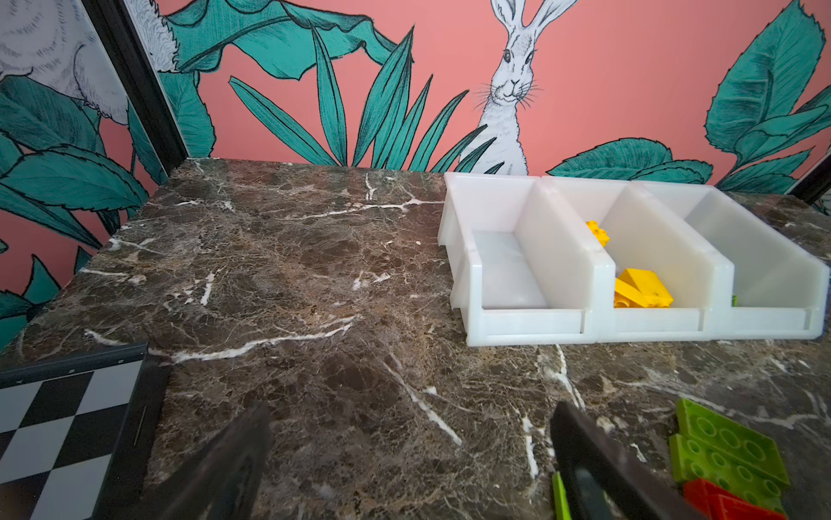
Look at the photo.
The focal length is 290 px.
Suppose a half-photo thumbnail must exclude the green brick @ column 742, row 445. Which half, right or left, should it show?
left
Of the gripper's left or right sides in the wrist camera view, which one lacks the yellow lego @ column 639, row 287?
left
